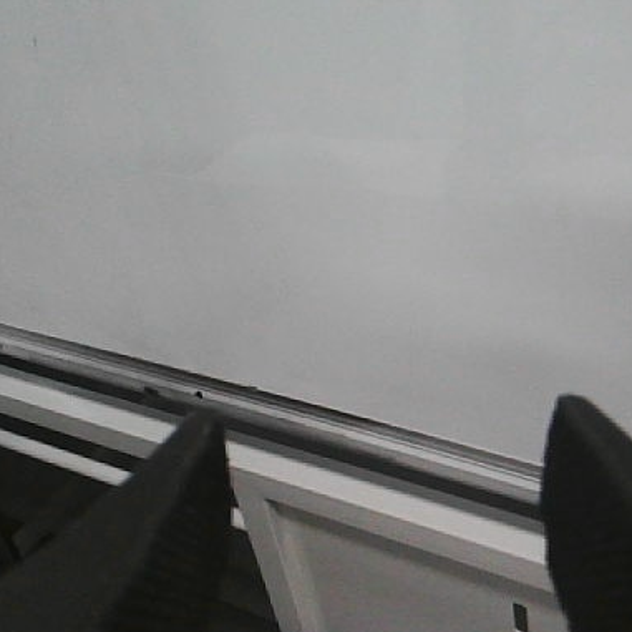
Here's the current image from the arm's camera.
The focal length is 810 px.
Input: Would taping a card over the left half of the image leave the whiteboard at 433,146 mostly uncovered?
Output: Yes
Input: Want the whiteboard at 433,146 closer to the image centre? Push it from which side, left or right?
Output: Right
